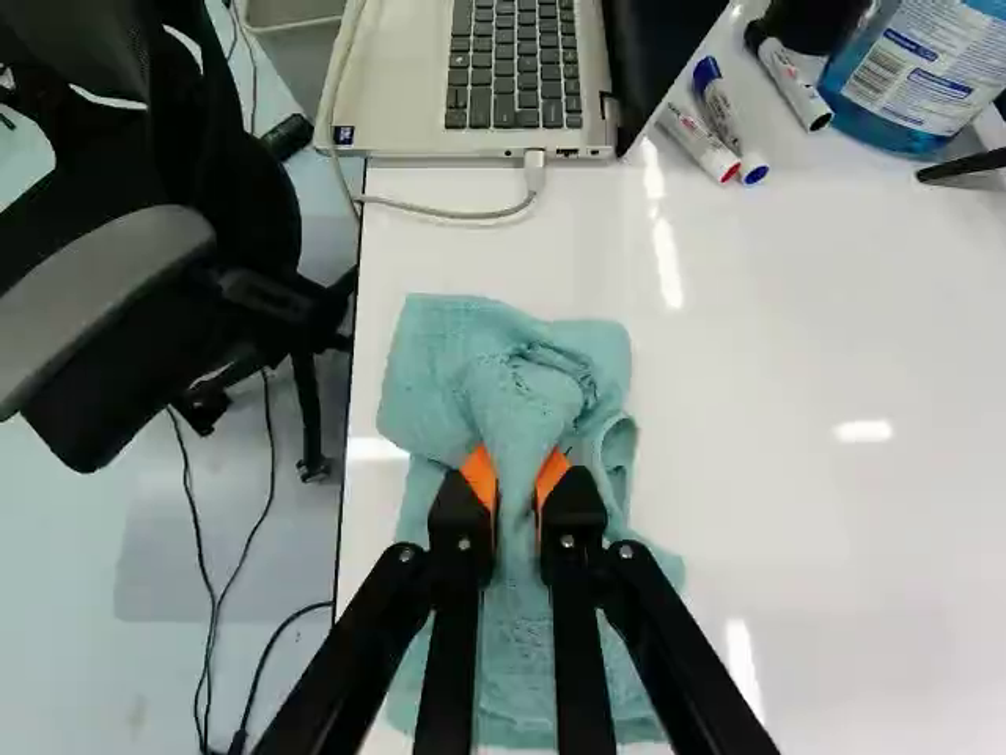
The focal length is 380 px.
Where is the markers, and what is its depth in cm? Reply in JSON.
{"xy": [796, 87], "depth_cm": 29.0}
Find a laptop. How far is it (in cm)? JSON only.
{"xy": [409, 79], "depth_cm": 28.7}
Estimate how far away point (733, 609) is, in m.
0.192
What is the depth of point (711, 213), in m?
0.267
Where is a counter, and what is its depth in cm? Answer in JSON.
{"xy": [851, 582], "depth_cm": 19.7}
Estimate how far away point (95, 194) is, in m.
0.521
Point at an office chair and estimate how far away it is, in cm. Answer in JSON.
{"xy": [96, 309], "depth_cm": 29.3}
